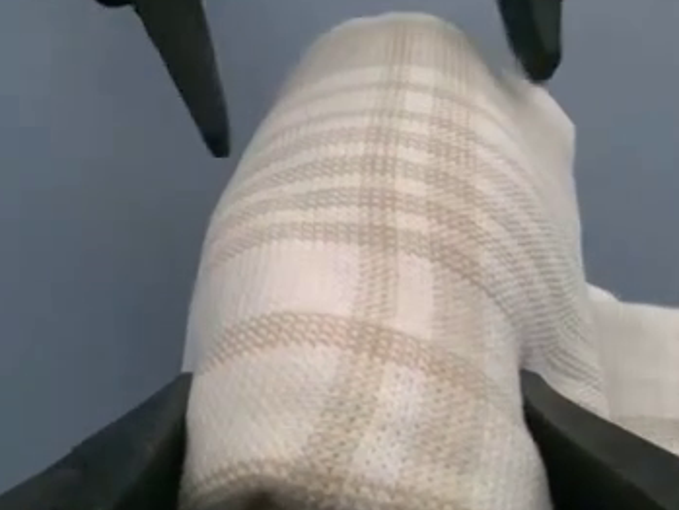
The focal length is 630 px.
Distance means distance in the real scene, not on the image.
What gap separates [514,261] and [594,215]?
125mm

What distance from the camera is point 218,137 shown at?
13.9 centimetres

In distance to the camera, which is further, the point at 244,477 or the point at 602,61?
the point at 602,61

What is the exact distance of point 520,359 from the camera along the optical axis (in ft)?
0.337

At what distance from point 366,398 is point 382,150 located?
47 mm

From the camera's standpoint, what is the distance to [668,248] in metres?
0.206

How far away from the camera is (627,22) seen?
1.111 feet

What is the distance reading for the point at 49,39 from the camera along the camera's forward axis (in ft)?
0.964

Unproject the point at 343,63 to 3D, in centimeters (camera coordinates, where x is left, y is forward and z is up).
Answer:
(-0.1, 13.3, 3.9)

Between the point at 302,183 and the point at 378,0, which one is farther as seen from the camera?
the point at 378,0

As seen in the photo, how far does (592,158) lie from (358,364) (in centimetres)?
19.1

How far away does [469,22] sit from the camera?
33.0 cm

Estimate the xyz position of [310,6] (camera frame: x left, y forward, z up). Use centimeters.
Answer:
(1.6, 33.2, 12.7)

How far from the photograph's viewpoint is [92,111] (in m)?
0.251

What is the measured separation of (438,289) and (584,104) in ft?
0.684

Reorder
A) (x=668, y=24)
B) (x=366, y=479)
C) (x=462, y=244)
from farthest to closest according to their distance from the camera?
(x=668, y=24) → (x=462, y=244) → (x=366, y=479)

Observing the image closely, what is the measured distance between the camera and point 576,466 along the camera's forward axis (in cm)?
8.0

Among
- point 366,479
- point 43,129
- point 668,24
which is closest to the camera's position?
point 366,479

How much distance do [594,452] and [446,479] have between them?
0.065 ft

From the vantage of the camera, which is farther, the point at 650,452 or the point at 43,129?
the point at 43,129

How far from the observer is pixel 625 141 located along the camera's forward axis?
0.252 meters

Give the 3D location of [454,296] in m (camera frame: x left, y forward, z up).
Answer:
(-0.017, 0.094, -0.006)

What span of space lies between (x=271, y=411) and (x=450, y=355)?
0.083ft
